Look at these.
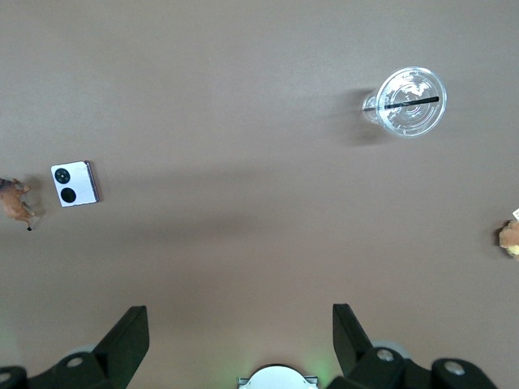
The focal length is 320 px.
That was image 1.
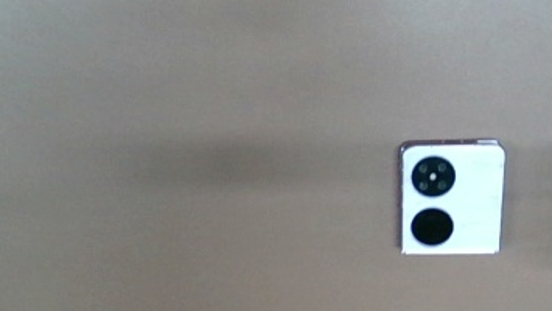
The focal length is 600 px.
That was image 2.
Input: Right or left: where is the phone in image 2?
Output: right
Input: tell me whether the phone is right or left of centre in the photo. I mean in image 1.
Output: left
